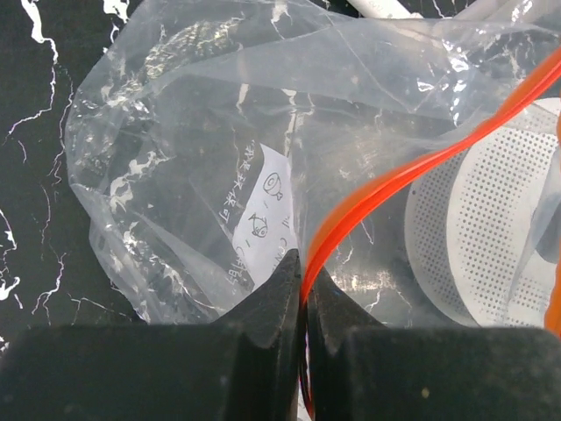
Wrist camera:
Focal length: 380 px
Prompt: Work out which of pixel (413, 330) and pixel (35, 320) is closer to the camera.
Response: pixel (413, 330)

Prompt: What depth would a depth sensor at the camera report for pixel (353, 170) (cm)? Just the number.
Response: 30.2

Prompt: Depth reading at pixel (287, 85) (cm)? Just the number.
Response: 30.5

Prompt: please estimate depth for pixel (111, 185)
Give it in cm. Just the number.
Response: 28.9

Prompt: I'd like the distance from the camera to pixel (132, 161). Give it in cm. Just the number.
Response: 29.1

